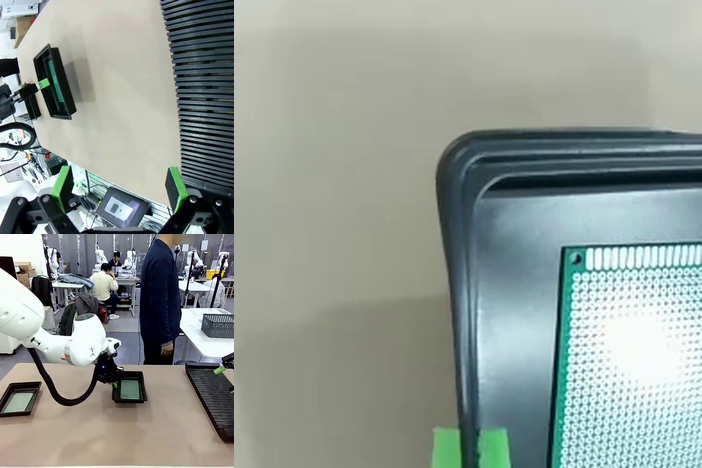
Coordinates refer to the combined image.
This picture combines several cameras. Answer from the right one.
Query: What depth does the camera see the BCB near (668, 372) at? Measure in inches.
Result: Looks like 6.3 in.
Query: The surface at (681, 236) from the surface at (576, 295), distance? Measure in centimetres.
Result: Straight line: 3.1 cm.
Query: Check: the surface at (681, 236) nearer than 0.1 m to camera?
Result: No.
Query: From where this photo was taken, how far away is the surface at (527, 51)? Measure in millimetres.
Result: 205 mm from the camera.
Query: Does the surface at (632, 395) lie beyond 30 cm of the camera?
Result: No.
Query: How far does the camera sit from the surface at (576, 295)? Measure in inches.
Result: 6.0 in from the camera.
